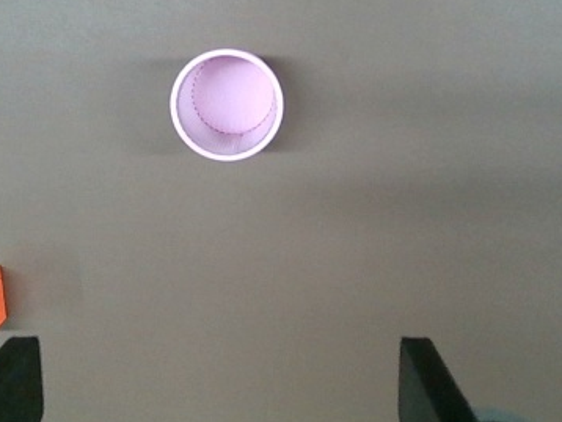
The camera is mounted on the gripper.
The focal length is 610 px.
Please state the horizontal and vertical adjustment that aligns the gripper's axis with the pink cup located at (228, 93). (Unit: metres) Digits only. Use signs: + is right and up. [-0.02, 0.08]
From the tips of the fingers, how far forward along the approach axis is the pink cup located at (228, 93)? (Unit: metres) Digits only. 0.42
